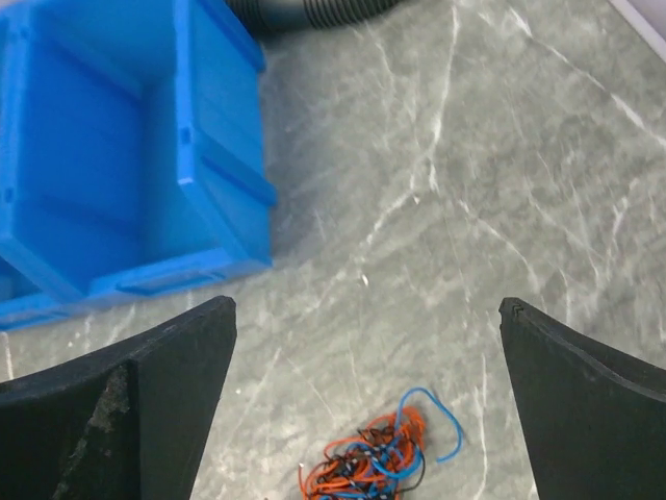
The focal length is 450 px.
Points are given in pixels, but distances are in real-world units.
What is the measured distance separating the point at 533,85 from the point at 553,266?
13.9 cm

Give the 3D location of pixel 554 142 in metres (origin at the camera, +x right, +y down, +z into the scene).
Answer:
(0.159, -0.077, 0.308)

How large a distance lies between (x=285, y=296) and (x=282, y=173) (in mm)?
105

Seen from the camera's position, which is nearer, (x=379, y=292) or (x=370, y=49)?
(x=379, y=292)

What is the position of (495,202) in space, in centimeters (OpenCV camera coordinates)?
(11.7, -3.4, 31.4)

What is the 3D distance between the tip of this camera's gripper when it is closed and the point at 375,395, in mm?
187

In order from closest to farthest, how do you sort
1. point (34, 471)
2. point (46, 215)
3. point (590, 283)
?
point (34, 471) → point (590, 283) → point (46, 215)

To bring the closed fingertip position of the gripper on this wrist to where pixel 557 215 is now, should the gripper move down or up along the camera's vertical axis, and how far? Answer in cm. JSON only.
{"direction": "up", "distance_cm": 4.2}

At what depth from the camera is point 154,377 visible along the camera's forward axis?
0.332 feet

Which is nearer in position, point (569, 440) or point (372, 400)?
point (569, 440)

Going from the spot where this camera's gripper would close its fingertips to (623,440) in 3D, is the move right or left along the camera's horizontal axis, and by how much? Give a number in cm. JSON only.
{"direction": "right", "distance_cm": 3.6}

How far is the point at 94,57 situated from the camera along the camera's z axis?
0.419 meters

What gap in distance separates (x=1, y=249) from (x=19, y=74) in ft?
0.438

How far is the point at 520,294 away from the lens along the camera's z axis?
29.3 cm

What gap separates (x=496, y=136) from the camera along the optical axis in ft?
1.065

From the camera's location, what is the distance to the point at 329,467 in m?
0.281

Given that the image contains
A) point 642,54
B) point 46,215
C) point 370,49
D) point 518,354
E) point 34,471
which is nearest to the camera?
point 34,471

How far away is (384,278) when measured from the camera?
332mm

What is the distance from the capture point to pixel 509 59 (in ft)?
1.100

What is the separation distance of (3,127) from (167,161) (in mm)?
120

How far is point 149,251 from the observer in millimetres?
416

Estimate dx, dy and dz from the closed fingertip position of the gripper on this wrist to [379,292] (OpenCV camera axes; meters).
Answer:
(0.024, 0.013, 0.182)

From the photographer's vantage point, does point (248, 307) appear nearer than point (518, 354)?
No

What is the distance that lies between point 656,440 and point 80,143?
429 millimetres

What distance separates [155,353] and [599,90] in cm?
33.6

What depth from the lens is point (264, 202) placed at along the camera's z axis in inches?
14.60

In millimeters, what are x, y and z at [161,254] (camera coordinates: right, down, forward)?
(-148, 4, 410)
